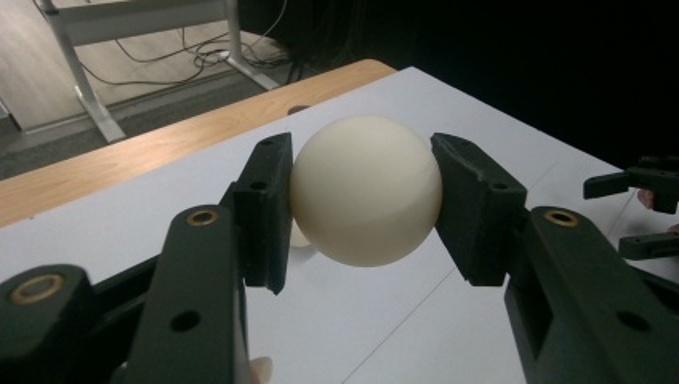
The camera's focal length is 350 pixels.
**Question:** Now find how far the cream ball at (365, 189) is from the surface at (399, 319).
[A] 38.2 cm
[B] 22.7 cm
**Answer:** [B] 22.7 cm

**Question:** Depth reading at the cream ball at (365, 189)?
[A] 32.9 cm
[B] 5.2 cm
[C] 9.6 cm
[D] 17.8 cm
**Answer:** [C] 9.6 cm

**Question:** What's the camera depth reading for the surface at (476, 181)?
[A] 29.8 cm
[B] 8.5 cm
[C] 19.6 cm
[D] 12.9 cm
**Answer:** [B] 8.5 cm

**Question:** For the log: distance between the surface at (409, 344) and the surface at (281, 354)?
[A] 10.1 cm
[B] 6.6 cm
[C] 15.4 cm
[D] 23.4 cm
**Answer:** [A] 10.1 cm

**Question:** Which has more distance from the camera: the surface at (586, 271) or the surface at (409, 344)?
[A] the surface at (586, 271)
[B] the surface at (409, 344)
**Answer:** [B] the surface at (409, 344)

